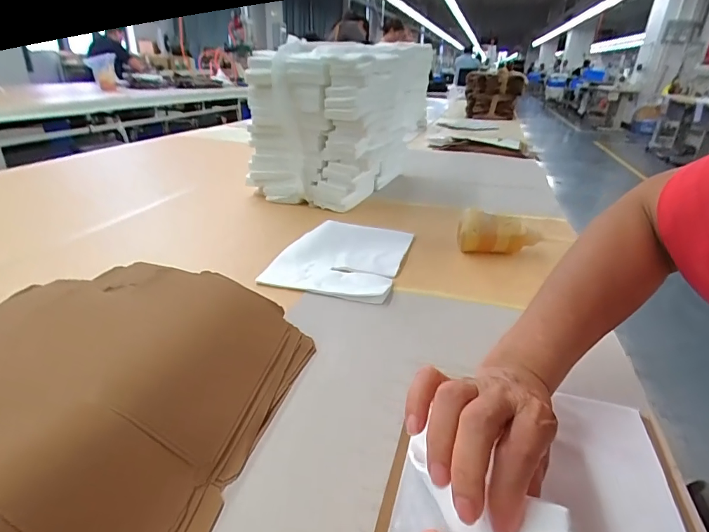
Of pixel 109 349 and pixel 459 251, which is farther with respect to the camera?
pixel 459 251

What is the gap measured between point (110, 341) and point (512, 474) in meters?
0.317

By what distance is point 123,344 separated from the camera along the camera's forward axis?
0.348m

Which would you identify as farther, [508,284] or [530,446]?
[508,284]

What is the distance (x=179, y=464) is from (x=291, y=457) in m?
0.079

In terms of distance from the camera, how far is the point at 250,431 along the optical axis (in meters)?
0.329

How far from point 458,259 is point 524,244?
0.105 metres

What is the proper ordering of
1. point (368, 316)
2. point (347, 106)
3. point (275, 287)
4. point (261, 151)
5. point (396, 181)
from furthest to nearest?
point (396, 181), point (261, 151), point (347, 106), point (275, 287), point (368, 316)

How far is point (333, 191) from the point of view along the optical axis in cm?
78.8

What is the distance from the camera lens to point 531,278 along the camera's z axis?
0.569 meters

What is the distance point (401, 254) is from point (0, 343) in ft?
1.555

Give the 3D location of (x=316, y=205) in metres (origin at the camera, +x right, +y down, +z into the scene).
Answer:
(-0.074, -0.120, 0.817)

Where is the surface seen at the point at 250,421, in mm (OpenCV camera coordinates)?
(-85, 127, 337)

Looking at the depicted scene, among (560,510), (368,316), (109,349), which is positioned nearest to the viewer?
(560,510)

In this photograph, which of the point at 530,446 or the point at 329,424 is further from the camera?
the point at 329,424

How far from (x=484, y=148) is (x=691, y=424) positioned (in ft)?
3.501

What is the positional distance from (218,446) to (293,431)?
58mm

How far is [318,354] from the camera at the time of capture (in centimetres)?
42.1

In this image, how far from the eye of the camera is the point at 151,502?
0.257 metres

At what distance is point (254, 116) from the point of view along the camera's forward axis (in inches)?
30.32

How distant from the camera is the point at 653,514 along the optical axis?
0.269 m

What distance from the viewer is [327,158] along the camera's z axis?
30.45 inches

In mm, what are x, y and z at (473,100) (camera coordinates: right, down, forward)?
(634, -881, 2197)
